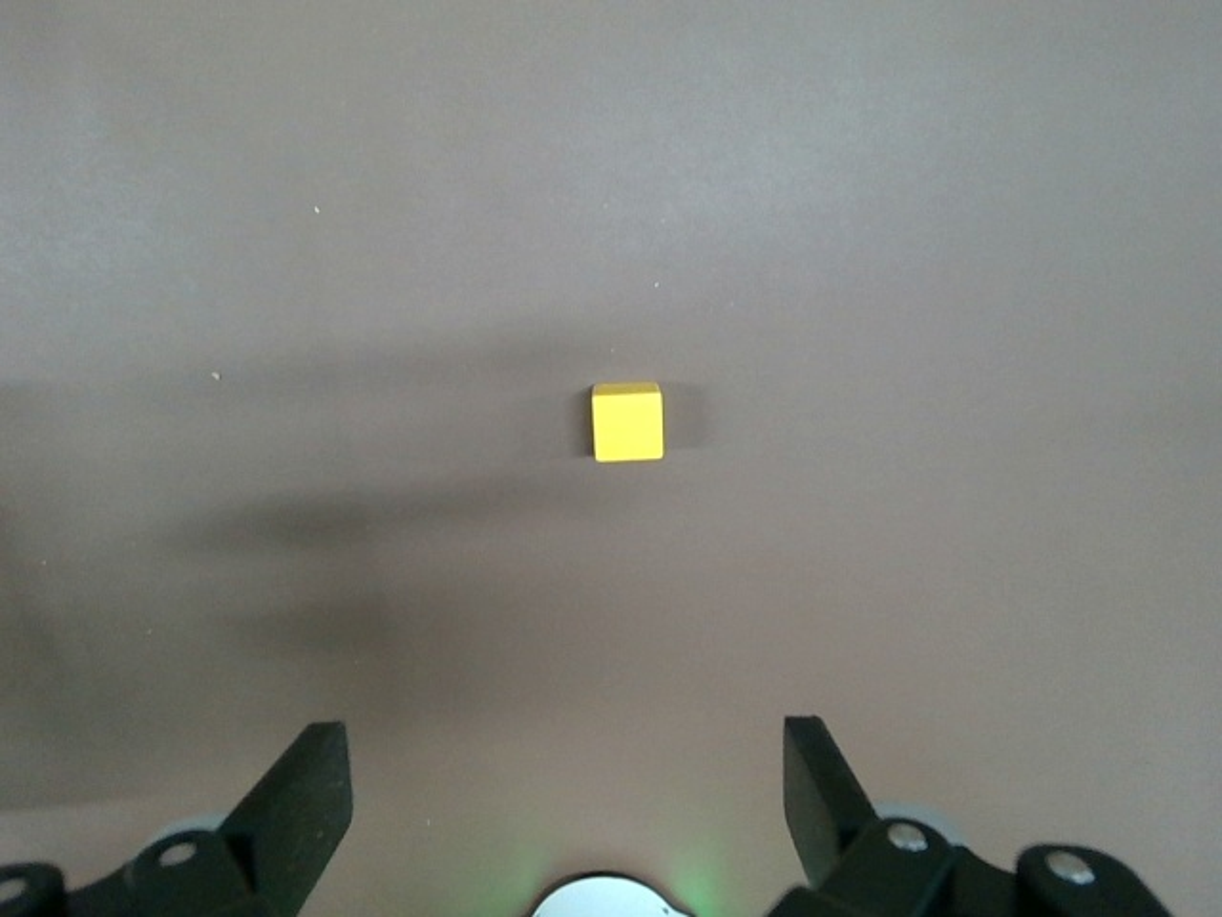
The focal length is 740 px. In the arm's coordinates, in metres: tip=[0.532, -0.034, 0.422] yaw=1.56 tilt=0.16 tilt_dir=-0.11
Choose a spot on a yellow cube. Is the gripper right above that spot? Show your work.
Yellow cube: pixel (631, 434)
Going straight down, the gripper lands at: (603, 401)
Offset right in the image ≈ 0.020 m
Offset up in the image ≈ -0.025 m
Image right, in the arm's axes = (cos(yaw), sin(yaw)) = (cos(1.56), sin(1.56)) = (0.011, 1.000)
Image up, in the arm's axes = (-sin(yaw), cos(yaw)) = (-1.000, 0.011)
Move = offset right × image right + offset up × image up = 0.020 × (0.011, 1.000) + (-0.025) × (-1.000, 0.011) = (0.025, 0.020) m
New position = tip + move = (0.532, -0.034) + (0.025, 0.020) = (0.557, -0.014) m
Length of the move = √(0.025² + 0.020²) = 0.032 m
Lined up (within 0.02 m)? 0.032 ≥ 0.02, so no
